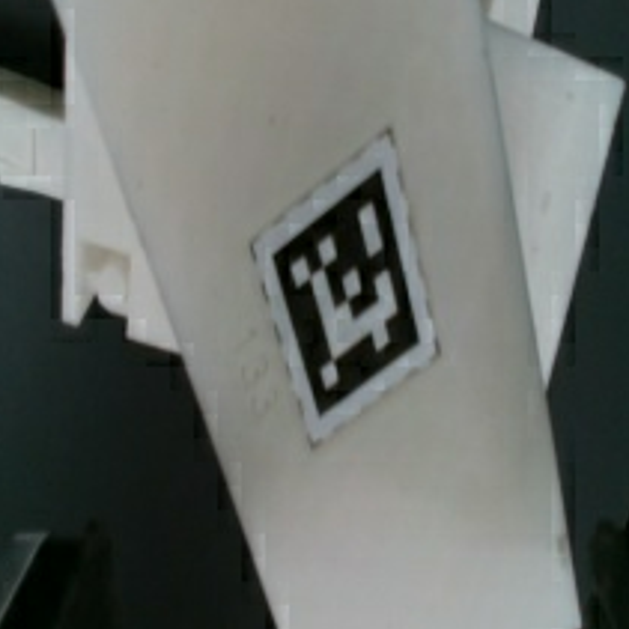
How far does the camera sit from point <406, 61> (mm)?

~69 mm

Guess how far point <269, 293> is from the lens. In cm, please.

~7.6 cm

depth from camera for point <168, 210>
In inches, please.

~2.8 in

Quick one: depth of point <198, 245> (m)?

~0.074 m

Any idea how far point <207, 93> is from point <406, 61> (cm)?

~2.9 cm

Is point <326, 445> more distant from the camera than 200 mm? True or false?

False

